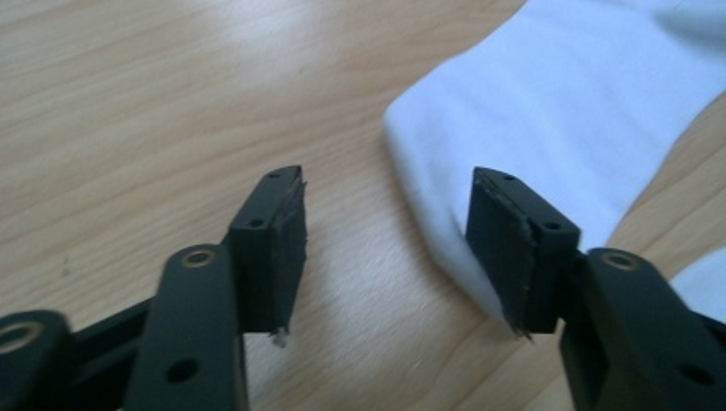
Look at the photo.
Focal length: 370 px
Camera distance of pixel x=132, y=163, in centimeters? Use a full sentence.
From the viewpoint of this photo, pixel x=132, y=163 is 13.2 cm away.

Which one is farther, camera-wise: pixel x=314, y=153 or pixel x=499, y=331? Use a full sentence.
Measured from the camera, the farther of pixel x=314, y=153 and pixel x=499, y=331 is pixel x=314, y=153.

Answer this for the image: pixel x=331, y=312 closer to the camera than pixel x=377, y=35? Write 1 for yes and 0 for no.
1

Depth reading at pixel x=19, y=180, in centimeters? Use a full sentence.
The camera is separated from pixel x=19, y=180 by 12.9 cm.

Give the 3D distance separating pixel x=331, y=312 and pixel x=19, y=180. In centimeters, please. Use a full sentence.
The estimated distance from pixel x=19, y=180 to pixel x=331, y=312 is 11.9 cm.

Distance of pixel x=267, y=268 from the lens, in centimeters? Use a full sentence.
Pixel x=267, y=268 lies at roughly 7.5 cm from the camera.

